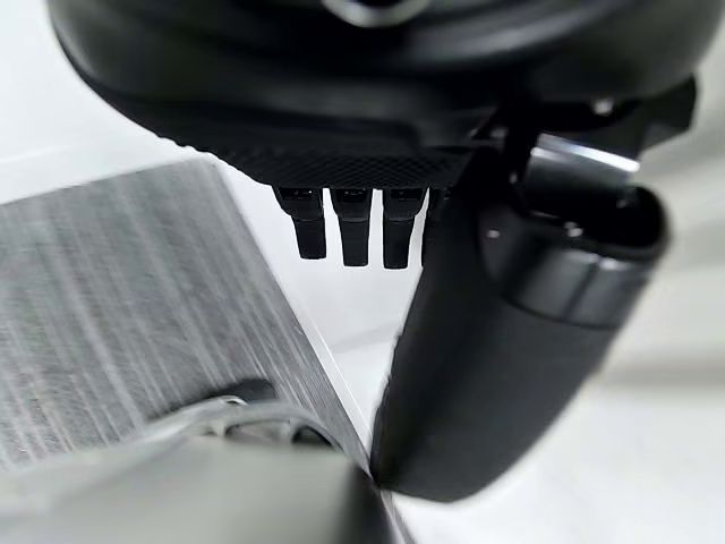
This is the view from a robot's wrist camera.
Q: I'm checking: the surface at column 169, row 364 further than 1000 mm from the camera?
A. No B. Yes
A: A
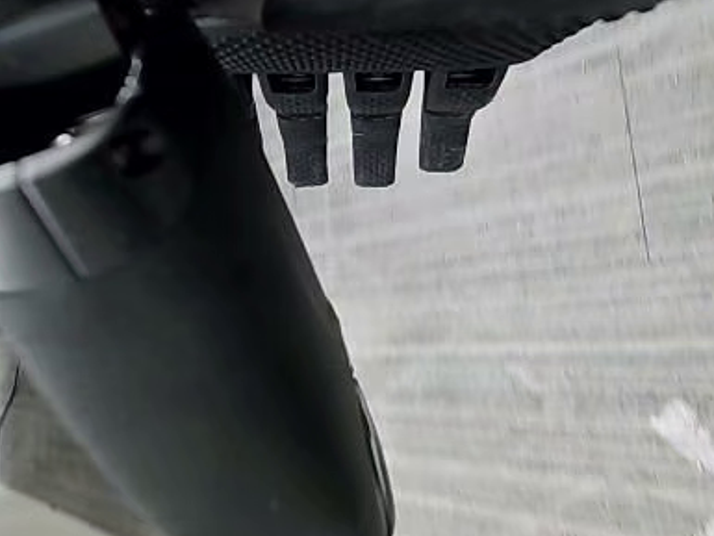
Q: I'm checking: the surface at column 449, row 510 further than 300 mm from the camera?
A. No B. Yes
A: B
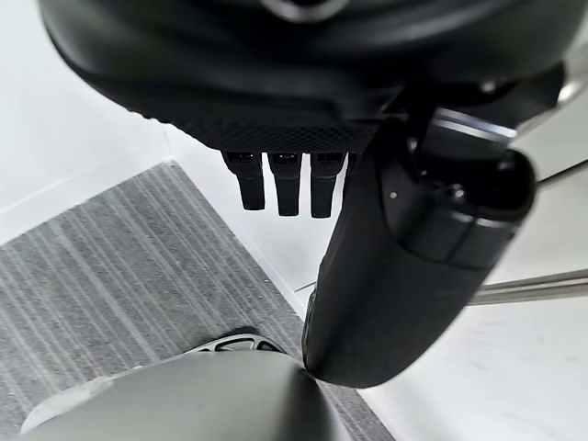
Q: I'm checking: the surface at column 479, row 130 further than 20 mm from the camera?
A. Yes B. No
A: A
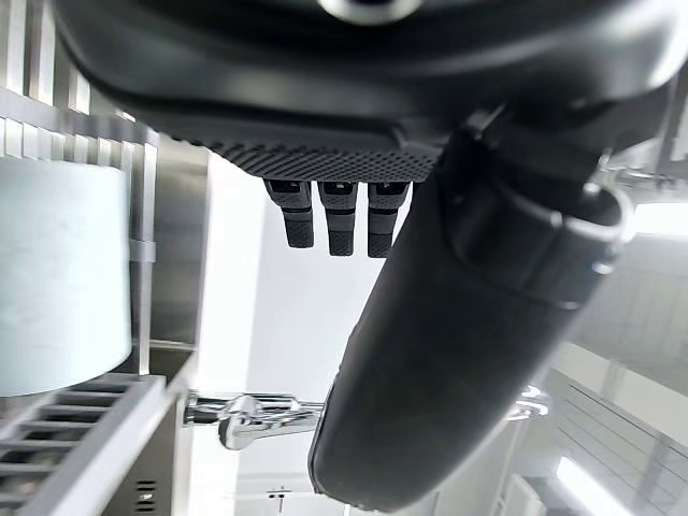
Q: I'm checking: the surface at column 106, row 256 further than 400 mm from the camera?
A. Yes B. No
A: B
